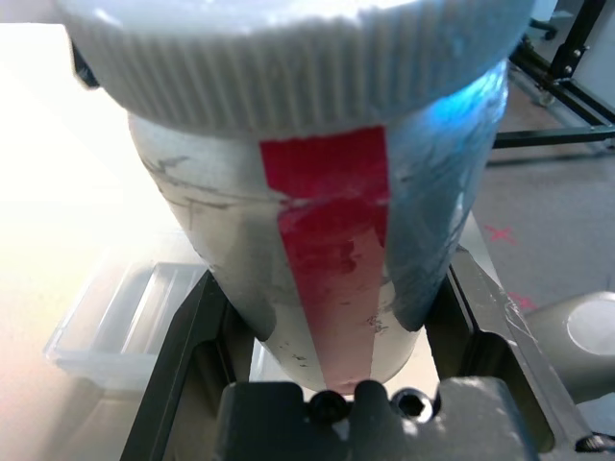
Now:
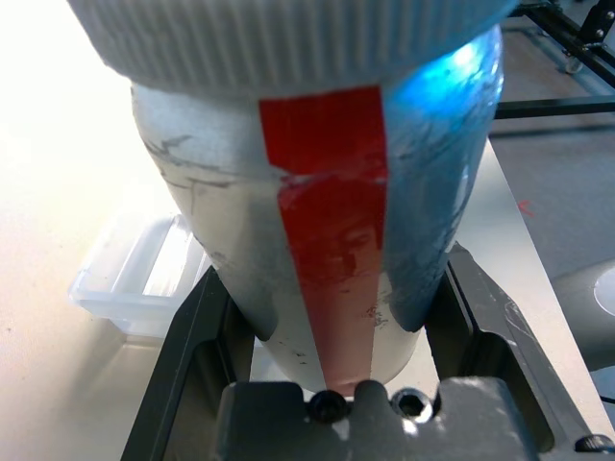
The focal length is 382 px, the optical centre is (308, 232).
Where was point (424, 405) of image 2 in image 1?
on the gripper
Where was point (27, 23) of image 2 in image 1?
[17, 71]
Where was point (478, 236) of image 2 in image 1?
hidden
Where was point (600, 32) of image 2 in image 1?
[568, 68]
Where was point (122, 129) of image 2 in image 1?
[106, 176]
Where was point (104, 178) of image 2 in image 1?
[86, 227]
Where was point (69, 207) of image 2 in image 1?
[50, 258]
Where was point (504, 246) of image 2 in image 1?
hidden
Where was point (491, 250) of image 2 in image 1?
hidden
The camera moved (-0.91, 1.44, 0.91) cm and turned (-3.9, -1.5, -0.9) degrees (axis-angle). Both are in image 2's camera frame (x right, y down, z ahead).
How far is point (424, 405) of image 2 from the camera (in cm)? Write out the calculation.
Same point in image 1: it moves with the camera, so can't triangulate
Depth by eye ≈ 6.0 cm
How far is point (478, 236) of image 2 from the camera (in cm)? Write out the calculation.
Same point in image 1: hidden, so can't triangulate
Depth by eye ≈ 25.3 cm
